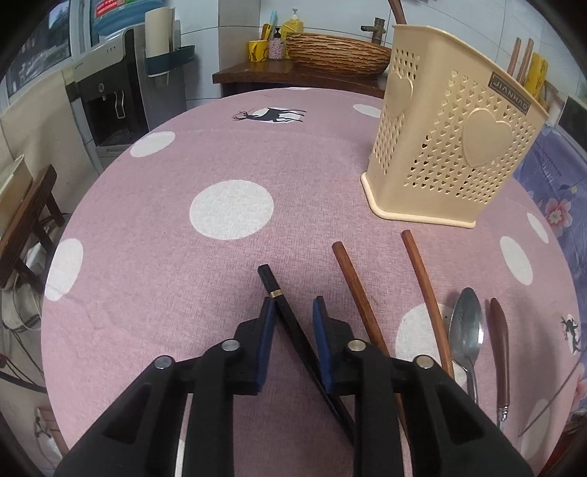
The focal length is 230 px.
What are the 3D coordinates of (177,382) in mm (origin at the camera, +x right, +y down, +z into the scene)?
(-41, 48, 61)

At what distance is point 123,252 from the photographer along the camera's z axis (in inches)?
5.64

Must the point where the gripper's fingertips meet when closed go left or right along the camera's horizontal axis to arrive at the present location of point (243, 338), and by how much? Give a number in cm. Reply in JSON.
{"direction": "left", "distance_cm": 2.0}

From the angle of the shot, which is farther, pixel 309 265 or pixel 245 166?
pixel 245 166

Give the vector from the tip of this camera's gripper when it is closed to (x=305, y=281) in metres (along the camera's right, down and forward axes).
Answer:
(0.007, -0.013, 0.012)

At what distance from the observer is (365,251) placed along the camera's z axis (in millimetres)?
159

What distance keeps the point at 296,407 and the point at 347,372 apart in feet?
0.177

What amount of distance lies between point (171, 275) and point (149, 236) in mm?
45

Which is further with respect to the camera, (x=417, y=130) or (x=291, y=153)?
(x=291, y=153)

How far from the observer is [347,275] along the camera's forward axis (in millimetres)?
142

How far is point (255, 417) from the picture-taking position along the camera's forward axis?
9.2 cm

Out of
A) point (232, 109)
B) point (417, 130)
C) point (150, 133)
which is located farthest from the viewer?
point (232, 109)

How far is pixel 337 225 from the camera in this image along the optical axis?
0.172 meters

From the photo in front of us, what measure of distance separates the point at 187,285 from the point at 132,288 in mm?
45

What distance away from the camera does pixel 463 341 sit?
0.345 ft

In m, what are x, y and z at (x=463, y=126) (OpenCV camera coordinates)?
(0.112, -0.079, 0.100)

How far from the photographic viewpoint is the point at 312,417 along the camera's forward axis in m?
0.093

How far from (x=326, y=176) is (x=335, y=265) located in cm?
9.9

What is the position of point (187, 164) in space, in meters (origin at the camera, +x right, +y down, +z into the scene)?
(-0.114, -0.088, 0.212)

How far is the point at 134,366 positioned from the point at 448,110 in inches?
9.76

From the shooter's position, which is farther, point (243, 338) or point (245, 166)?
point (245, 166)

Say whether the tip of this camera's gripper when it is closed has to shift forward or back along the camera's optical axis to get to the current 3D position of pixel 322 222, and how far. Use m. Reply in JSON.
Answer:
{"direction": "forward", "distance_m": 0.042}

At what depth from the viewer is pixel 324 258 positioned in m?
0.153

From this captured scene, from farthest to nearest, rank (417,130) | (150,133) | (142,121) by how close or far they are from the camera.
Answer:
(142,121), (150,133), (417,130)

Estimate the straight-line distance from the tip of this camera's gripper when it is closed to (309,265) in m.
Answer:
0.031

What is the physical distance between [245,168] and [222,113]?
0.175 meters

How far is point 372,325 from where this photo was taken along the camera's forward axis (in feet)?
0.400
